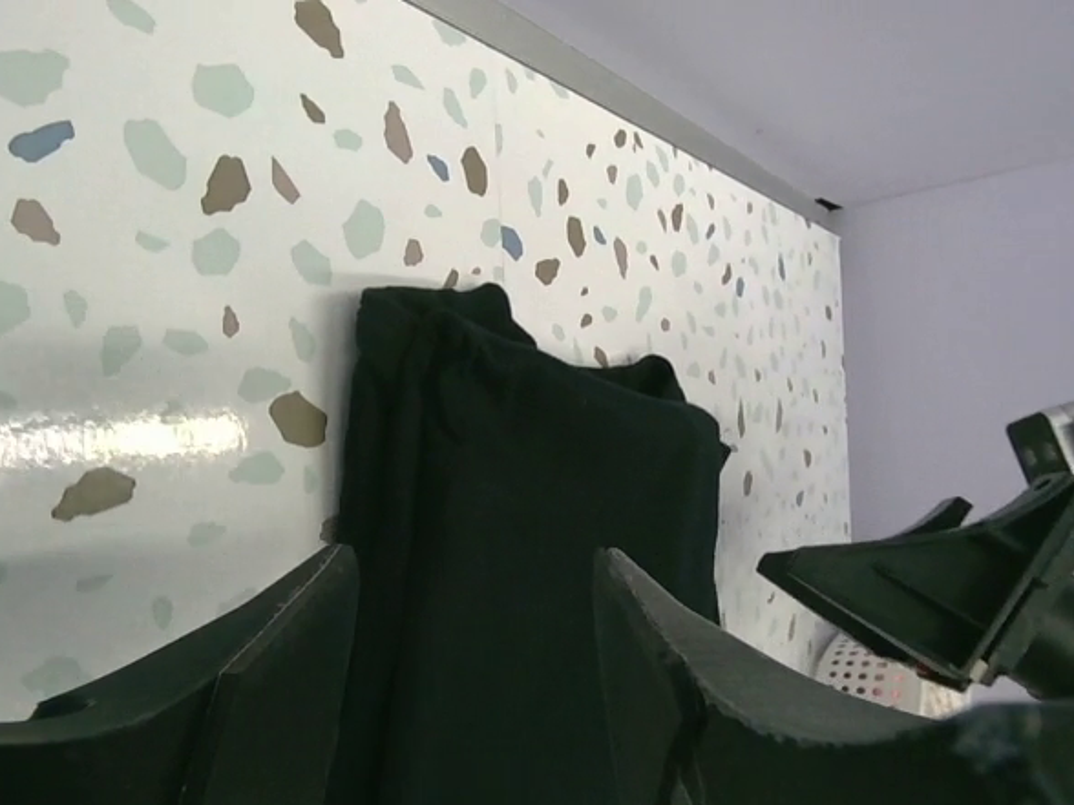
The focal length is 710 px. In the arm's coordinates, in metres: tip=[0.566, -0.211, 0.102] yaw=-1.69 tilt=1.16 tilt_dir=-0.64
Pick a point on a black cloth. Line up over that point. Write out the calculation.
Black cloth: at (497, 464)
Where the gripper would land: (253, 543)
Gap right in the image: about 0.080 m
Gap up in the image: about 0.025 m
Image right, in the arm's axes = (cos(yaw), sin(yaw)) = (cos(-1.69), sin(-1.69)) = (-0.119, -0.993)
Image up, in the arm's axes = (-sin(yaw), cos(yaw)) = (0.993, -0.119)
Move = gap right * image right + gap up * image up = 0.080 * (-0.119, -0.993) + 0.025 * (0.993, -0.119) = (0.015, -0.082) m
Goal = tip + move = (0.566, -0.211) + (0.015, -0.082) = (0.581, -0.293) m
Distance to move = sqrt(0.015^2 + (-0.082)^2) = 0.083 m
Lined up already (within 0.02 m)? 0.083 >= 0.02, so no
